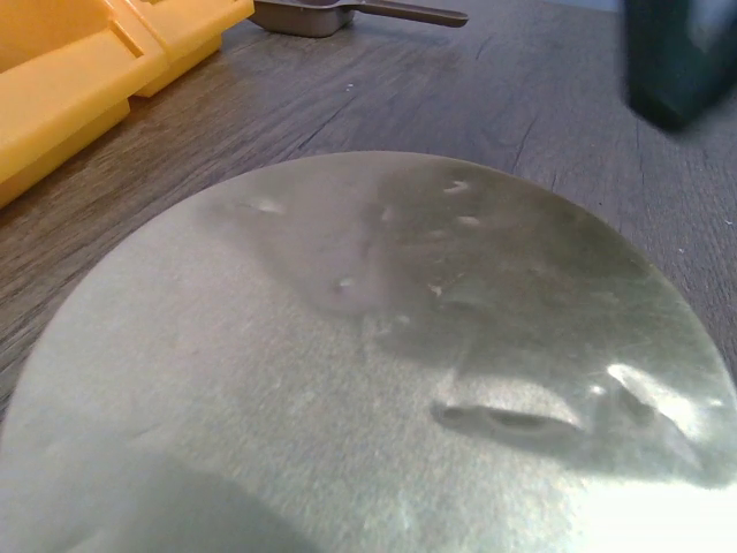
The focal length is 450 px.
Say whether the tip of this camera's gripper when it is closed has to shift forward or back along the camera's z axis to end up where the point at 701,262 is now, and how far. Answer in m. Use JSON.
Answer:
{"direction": "forward", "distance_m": 0.084}

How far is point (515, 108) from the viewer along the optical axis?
0.28 meters

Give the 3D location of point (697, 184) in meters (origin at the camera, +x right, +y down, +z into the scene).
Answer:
(0.163, -0.048, 0.224)

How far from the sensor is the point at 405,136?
243mm

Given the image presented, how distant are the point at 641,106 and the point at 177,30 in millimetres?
242

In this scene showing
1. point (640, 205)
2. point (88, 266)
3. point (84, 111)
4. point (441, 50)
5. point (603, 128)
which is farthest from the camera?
point (441, 50)

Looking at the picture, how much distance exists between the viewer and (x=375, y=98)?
0.912 ft

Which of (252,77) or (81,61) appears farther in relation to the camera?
(252,77)

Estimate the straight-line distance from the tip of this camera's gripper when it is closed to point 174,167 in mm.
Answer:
170

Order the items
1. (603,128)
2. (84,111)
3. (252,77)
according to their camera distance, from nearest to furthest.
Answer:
(84,111), (603,128), (252,77)

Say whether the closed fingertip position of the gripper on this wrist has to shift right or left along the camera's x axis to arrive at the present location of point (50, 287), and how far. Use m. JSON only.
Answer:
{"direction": "left", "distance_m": 0.109}

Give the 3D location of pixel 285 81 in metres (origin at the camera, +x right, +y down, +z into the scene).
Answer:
(-0.057, -0.128, 0.290)

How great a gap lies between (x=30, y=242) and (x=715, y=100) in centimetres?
20.8

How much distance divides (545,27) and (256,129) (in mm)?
328

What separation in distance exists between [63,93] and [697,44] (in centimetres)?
20.4

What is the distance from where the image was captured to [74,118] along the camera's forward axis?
0.17 meters

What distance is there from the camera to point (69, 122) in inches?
6.81

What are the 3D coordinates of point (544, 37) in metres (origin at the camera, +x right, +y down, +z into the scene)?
(0.152, -0.216, 0.397)

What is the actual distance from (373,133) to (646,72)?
0.18 metres

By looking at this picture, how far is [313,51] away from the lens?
1.101ft

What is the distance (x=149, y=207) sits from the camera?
185 mm

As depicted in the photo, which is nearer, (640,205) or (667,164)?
(640,205)

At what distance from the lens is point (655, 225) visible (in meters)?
0.20

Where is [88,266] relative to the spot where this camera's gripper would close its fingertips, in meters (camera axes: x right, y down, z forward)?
(-0.101, -0.040, 0.063)

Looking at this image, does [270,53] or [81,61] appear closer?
[81,61]

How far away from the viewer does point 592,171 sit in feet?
0.75

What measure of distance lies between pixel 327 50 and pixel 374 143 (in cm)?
14.8
